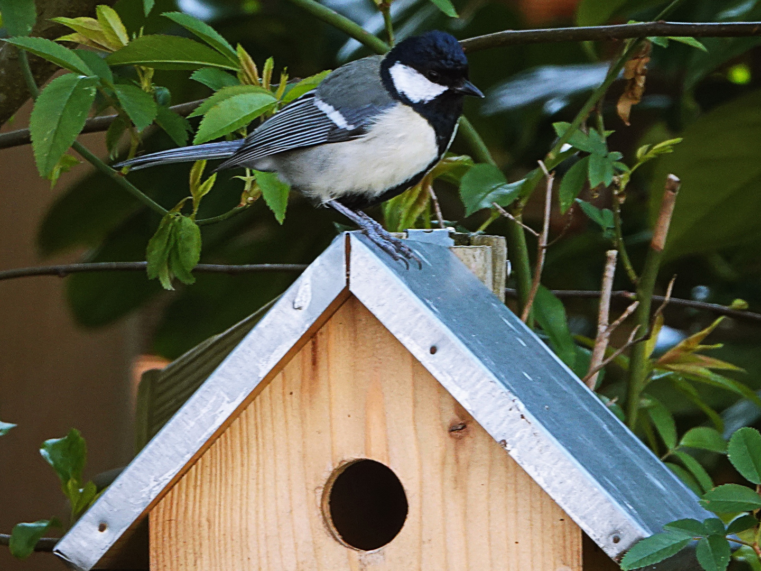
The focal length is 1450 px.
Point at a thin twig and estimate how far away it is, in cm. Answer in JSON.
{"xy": [540, 244], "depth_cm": 56.8}
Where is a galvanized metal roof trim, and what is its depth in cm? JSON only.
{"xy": [508, 396], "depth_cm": 44.7}
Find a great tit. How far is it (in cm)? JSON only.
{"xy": [358, 131], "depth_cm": 55.5}
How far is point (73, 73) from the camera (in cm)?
51.0
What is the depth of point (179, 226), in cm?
52.8
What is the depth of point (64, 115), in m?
0.498
